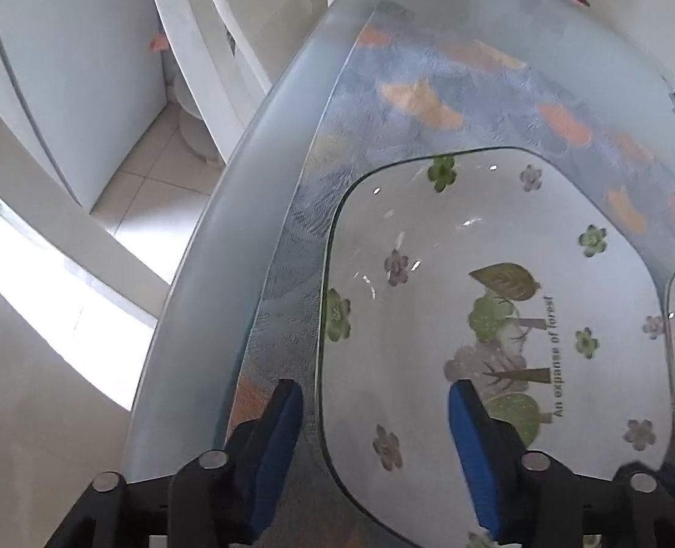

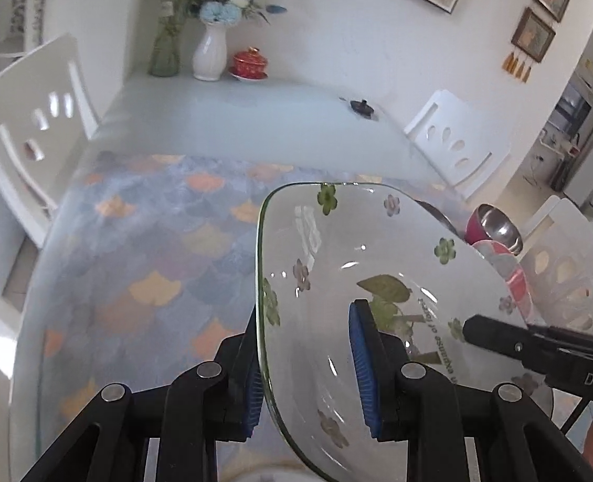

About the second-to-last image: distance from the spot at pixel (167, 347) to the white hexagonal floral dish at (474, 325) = 12.9 cm
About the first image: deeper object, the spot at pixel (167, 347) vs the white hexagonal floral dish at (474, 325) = the white hexagonal floral dish at (474, 325)
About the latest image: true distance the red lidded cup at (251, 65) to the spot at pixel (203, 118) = 29.2 cm
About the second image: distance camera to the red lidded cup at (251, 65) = 78.4 cm
